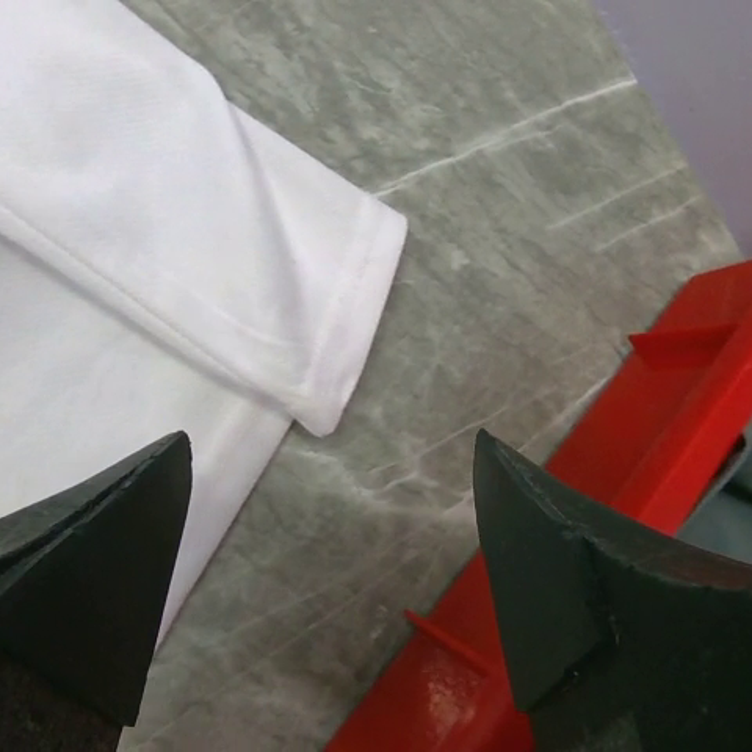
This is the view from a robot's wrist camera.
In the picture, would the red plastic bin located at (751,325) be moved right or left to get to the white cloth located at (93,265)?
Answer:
Left
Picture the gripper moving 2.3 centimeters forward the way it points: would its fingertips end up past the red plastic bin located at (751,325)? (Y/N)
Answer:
N
